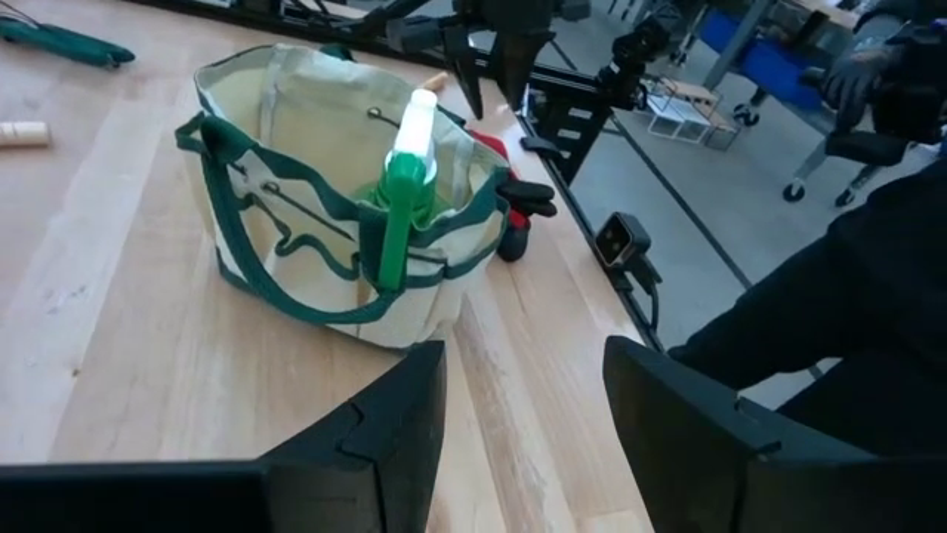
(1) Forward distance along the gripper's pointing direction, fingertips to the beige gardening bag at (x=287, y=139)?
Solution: Around 27.1 centimetres
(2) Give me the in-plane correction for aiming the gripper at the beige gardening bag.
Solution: Left 15.3 centimetres and up 2.6 centimetres
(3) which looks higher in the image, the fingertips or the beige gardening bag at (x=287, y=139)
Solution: The beige gardening bag at (x=287, y=139)
